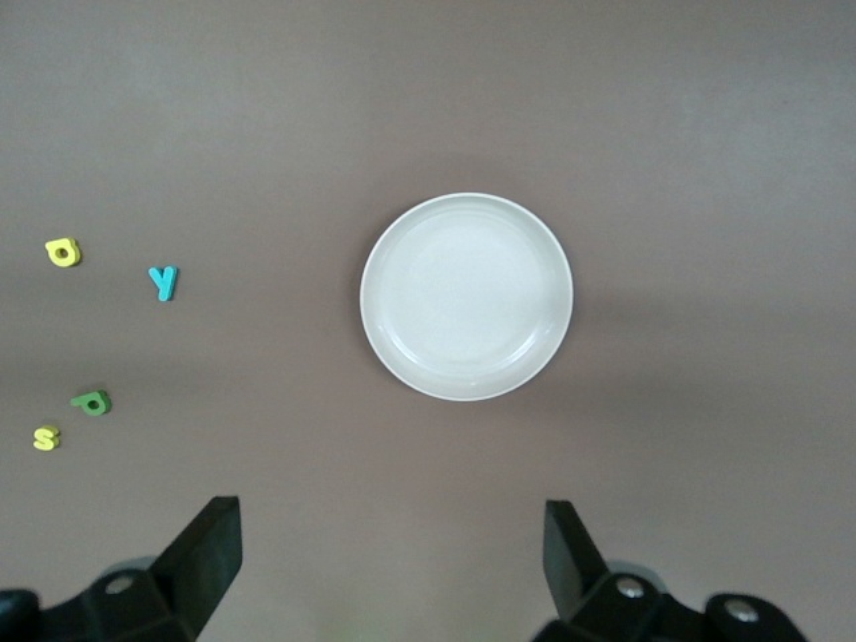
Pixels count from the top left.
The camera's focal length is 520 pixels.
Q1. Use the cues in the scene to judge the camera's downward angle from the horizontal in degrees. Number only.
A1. 75

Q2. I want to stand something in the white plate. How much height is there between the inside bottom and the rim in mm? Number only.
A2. 19

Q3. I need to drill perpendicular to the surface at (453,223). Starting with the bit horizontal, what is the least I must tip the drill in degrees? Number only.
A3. 75

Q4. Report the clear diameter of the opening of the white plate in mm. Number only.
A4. 186

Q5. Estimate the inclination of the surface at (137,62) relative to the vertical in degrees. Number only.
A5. 90

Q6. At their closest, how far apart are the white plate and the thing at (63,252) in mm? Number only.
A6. 267

